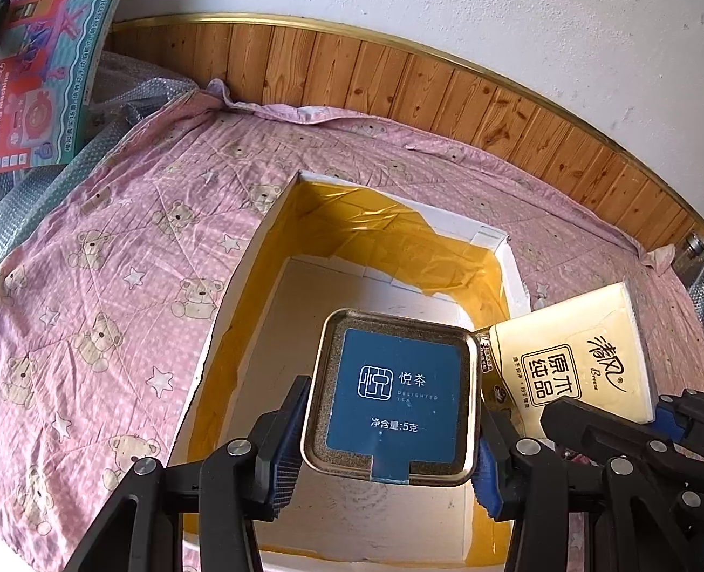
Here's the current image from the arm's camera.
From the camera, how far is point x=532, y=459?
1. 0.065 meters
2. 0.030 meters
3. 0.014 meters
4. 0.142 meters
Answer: 1
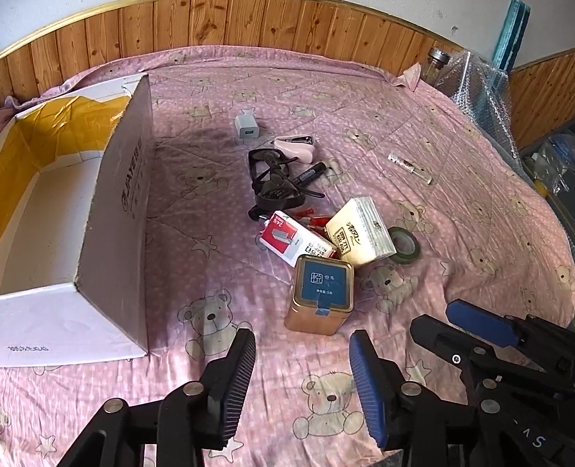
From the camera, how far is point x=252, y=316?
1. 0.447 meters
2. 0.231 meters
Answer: 2
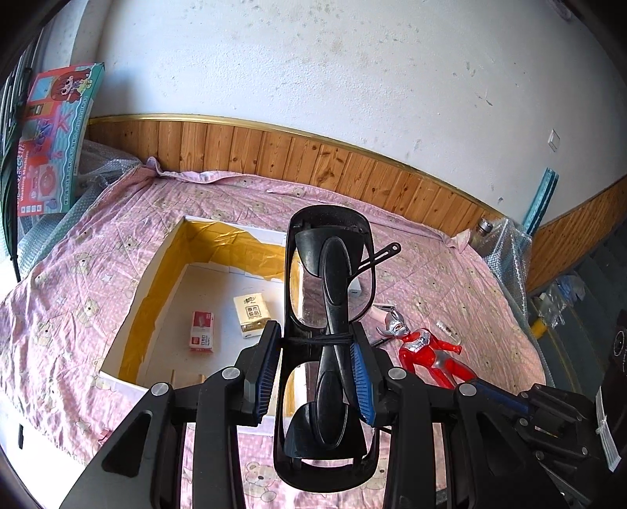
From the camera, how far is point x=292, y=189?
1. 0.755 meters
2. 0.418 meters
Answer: 1
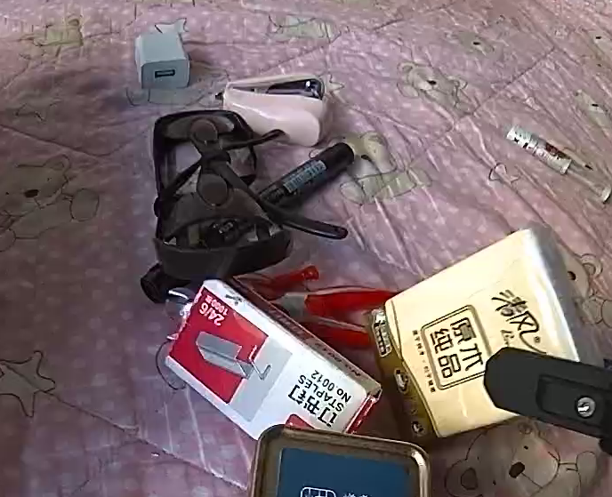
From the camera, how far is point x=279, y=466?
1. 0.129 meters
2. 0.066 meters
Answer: 1
